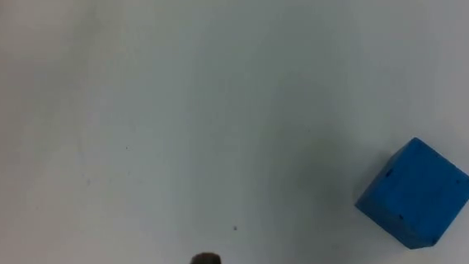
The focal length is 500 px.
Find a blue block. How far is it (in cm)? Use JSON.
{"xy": [417, 192], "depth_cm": 30.8}
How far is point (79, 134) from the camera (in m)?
0.375
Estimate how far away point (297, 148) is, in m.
0.370
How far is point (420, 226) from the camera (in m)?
0.303
